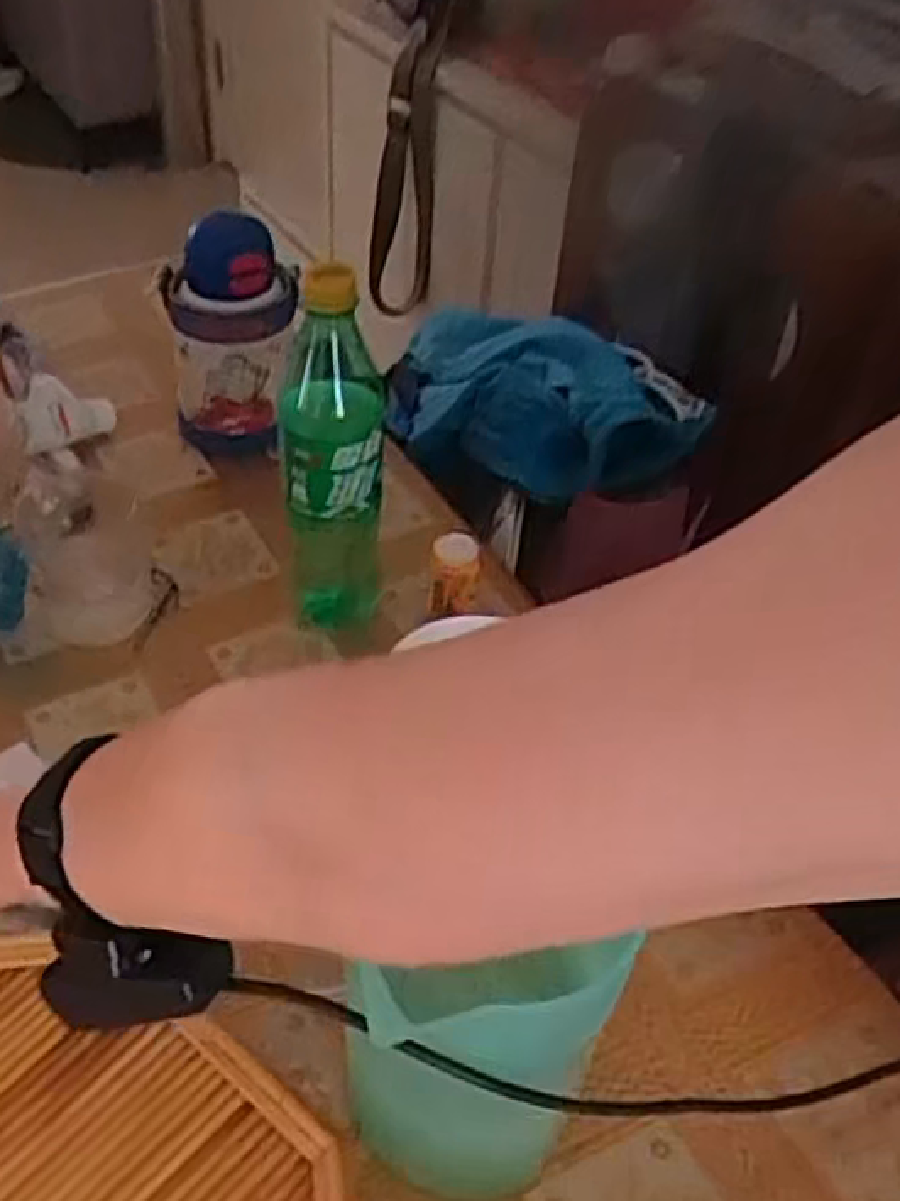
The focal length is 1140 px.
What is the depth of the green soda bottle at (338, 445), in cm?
68.6
